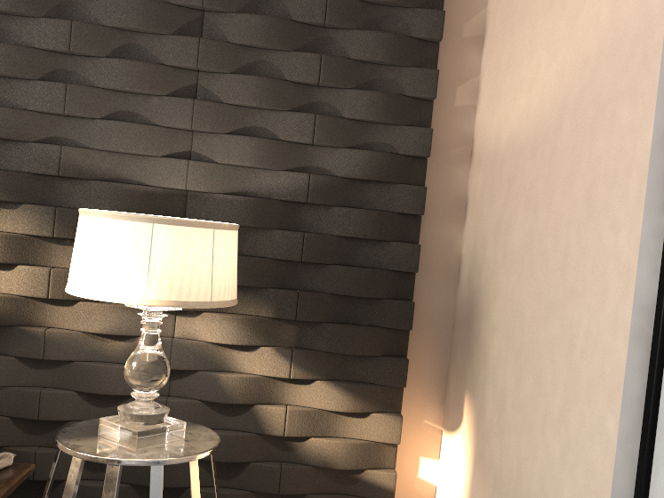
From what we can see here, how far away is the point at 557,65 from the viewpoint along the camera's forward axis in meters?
1.85

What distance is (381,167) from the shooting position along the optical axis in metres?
2.65

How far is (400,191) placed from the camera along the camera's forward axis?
2.67m

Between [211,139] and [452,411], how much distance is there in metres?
1.22

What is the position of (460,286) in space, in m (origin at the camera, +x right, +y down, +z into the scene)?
(0.45, 0.13, 2.70)

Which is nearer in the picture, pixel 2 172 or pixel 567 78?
pixel 567 78

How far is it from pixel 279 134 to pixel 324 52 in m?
0.32

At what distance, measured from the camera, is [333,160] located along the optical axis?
8.75 feet

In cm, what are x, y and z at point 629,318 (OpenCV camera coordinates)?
(51, 12, 130)

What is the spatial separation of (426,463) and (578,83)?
159cm

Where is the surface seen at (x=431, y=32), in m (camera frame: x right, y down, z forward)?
(0.34, -0.73, 2.65)

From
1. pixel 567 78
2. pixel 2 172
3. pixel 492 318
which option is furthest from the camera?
pixel 2 172

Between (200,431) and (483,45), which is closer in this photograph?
(200,431)

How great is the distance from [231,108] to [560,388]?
1518mm

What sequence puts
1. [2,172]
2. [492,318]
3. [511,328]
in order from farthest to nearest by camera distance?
[2,172] → [492,318] → [511,328]

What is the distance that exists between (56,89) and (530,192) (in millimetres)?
1558

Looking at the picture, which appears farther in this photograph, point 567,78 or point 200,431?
point 200,431

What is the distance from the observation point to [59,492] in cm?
265

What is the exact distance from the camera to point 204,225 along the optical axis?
2.09m

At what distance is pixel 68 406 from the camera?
2636mm

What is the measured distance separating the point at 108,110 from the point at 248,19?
545 millimetres

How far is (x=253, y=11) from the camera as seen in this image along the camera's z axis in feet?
8.67

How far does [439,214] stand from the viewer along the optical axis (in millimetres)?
2758
